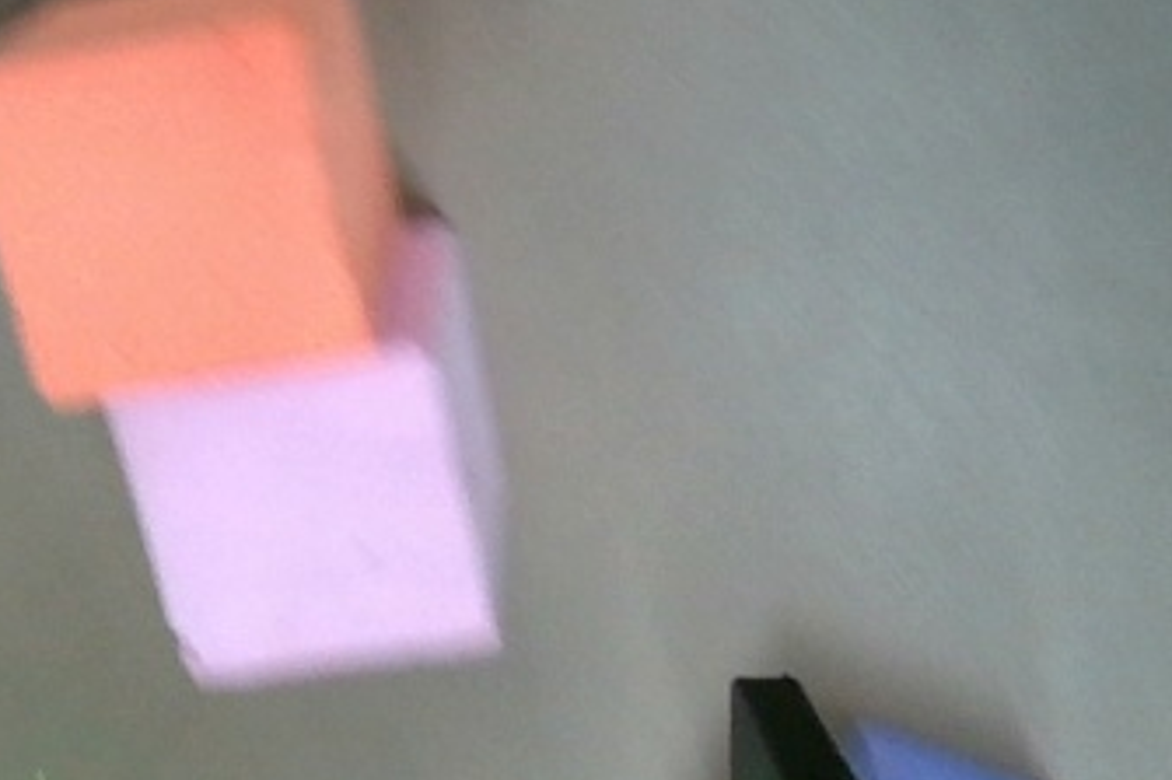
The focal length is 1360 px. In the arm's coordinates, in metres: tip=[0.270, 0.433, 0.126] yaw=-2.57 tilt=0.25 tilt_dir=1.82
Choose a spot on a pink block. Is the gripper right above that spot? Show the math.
Pink block: pixel (320, 501)
Where the gripper would land: (391, 404)
Error right in the picture ≈ -0.013 m
Error up in the picture ≈ -0.020 m
Picture right, in the arm's axes = (cos(yaw), sin(yaw)) = (cos(-2.57), sin(-2.57)) = (-0.841, -0.541)
Picture up, in the arm's axes = (-sin(yaw), cos(yaw)) = (0.541, -0.841)
Move = error right * picture right + error up * picture up = -0.013 * (-0.841, -0.541) + (-0.020) * (0.541, -0.841) = (0.000, 0.024) m
New position = tip + move = (0.270, 0.433) + (0.000, 0.024) = (0.270, 0.457) m
Length of the move = sqrt(0.000^2 + 0.024^2) = 0.024 m
Lined up (within 0.02 m)? 0.024 >= 0.02, so no
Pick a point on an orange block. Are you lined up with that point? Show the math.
Orange block: pixel (173, 141)
Where the gripper would land: (391, 404)
Error right in the picture ≈ -0.033 m
Error up in the picture ≈ 0.049 m
Picture right, in the arm's axes = (cos(yaw), sin(yaw)) = (cos(-2.57), sin(-2.57)) = (-0.841, -0.541)
Picture up, in the arm's axes = (-sin(yaw), cos(yaw)) = (0.541, -0.841)
Move = error right * picture right + error up * picture up = -0.033 * (-0.841, -0.541) + 0.049 * (0.541, -0.841) = (0.054, -0.023) m
New position = tip + move = (0.270, 0.433) + (0.054, -0.023) = (0.324, 0.410) m
Length of the move = sqrt(0.054^2 + (-0.023)^2) = 0.059 m
Lined up (within 0.02 m)? 0.059 >= 0.02, so no
